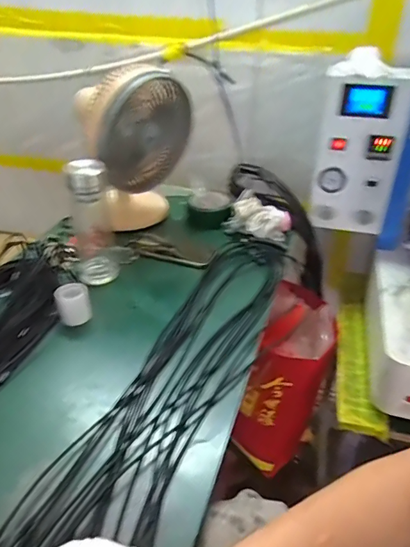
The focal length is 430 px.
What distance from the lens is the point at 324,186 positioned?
902mm

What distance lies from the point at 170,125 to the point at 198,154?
0.289m

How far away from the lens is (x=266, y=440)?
873 mm

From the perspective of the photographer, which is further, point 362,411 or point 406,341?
point 362,411

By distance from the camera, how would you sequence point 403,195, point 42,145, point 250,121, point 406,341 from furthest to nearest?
point 42,145
point 250,121
point 403,195
point 406,341

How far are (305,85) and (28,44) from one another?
830 millimetres

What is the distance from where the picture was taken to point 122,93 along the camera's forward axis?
720mm

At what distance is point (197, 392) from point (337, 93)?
64.5cm

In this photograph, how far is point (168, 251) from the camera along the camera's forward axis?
0.832 m

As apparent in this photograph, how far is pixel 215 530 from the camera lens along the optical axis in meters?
0.423

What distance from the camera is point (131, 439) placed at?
498mm

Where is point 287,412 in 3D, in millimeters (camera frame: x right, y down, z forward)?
(159, 267, 827)

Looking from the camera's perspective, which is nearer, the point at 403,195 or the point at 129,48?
the point at 403,195

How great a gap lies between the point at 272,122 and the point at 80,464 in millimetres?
923

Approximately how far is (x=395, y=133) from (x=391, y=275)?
10.65 inches

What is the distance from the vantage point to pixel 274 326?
0.977m

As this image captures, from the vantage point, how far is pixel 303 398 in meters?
0.807

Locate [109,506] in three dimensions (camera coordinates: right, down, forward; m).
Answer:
(-0.096, 0.235, 0.434)

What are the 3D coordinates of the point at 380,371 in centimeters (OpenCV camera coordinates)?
(28.7, 16.0, 70.3)

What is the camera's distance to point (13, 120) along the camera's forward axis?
4.387 ft

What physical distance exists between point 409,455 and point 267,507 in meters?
0.158

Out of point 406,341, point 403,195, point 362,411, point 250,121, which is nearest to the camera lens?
point 406,341

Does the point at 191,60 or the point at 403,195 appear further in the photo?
the point at 191,60
